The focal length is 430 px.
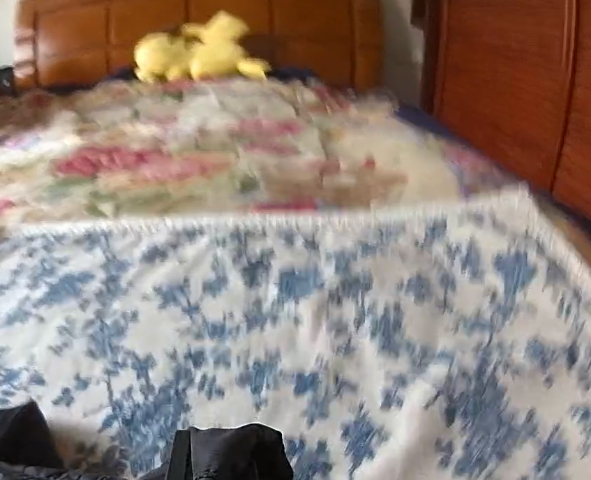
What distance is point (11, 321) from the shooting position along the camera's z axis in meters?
0.323

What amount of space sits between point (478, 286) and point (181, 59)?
4.195ft

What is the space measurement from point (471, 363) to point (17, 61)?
73.69 inches

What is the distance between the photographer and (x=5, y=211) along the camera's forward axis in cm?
54.1

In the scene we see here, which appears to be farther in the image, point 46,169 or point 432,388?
point 46,169

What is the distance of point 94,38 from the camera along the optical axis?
1434 mm

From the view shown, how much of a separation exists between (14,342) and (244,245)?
249mm

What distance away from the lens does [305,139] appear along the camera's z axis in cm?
89.5

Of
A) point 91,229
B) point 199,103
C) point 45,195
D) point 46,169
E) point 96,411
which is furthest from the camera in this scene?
point 199,103

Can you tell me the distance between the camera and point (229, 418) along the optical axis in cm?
25.1

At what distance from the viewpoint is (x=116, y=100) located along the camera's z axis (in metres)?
1.223

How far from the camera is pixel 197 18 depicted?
4.813ft

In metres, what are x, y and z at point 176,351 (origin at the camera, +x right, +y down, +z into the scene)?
(-0.089, 0.083, 0.307)

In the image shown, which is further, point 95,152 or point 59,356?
point 95,152

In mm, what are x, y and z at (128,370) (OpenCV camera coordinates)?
(-121, 93, 284)

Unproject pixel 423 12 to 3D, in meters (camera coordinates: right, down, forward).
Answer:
(0.553, -0.945, 1.538)

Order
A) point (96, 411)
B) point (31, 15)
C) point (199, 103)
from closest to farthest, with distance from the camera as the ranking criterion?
point (96, 411), point (199, 103), point (31, 15)

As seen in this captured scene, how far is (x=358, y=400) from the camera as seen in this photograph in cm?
27.1

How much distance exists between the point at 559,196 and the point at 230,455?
0.854 meters

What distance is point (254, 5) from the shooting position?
1483 mm

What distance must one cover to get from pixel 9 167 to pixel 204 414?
808 millimetres

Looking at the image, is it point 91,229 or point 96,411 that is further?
point 91,229

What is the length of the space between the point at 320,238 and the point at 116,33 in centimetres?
144.3
